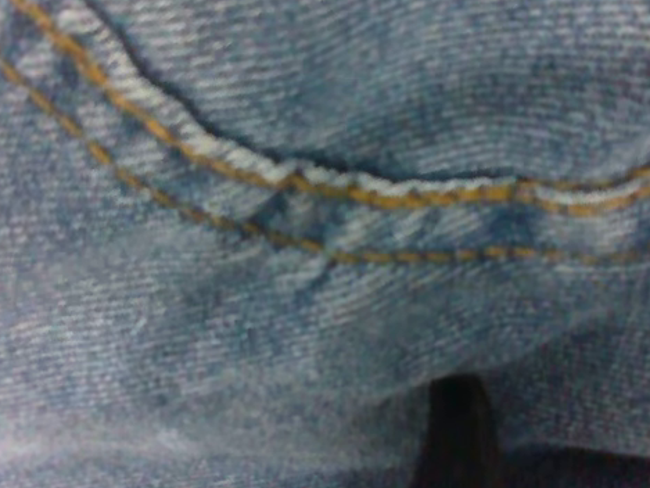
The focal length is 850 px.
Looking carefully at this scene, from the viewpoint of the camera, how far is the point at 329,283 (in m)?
0.118

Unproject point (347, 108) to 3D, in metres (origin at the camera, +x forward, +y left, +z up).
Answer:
(0.113, -0.003, 0.018)

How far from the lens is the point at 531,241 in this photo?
0.112 m

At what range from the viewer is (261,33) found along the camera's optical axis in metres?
0.111

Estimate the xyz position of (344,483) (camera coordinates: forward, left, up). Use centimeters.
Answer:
(13.8, -0.3, -3.9)

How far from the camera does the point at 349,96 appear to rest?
0.369 feet

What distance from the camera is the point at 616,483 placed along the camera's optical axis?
126 millimetres

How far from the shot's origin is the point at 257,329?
0.395 feet

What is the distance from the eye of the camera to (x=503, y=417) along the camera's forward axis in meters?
0.127

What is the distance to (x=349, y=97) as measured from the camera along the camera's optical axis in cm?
11.3

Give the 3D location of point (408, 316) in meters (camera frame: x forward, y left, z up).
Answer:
(0.119, -0.012, -0.010)

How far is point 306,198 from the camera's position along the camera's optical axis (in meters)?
0.116
